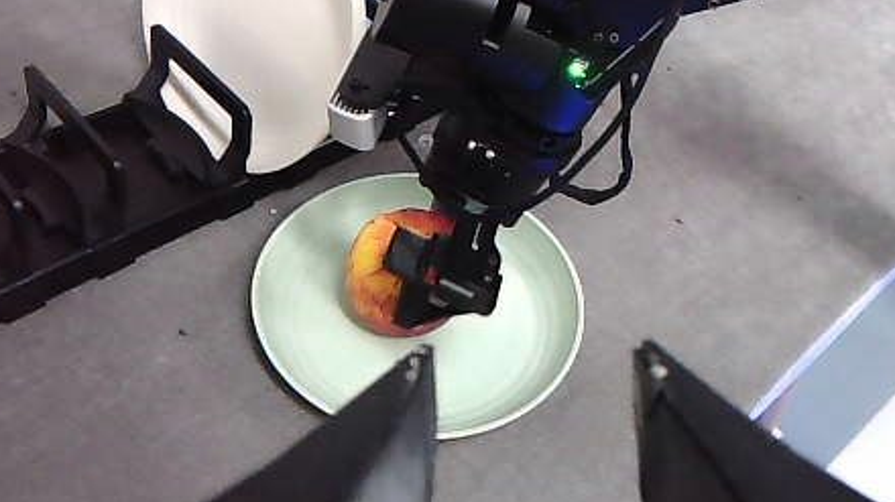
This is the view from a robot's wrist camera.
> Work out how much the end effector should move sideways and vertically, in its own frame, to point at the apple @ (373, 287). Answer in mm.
92 millimeters to the left, 162 millimeters down.
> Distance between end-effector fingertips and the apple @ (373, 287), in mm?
404 millimeters.
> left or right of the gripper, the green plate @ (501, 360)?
Left.
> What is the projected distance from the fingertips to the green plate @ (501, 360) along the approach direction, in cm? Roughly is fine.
38 centimeters.
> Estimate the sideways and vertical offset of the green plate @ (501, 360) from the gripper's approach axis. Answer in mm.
22 millimeters to the left, 223 millimeters down.
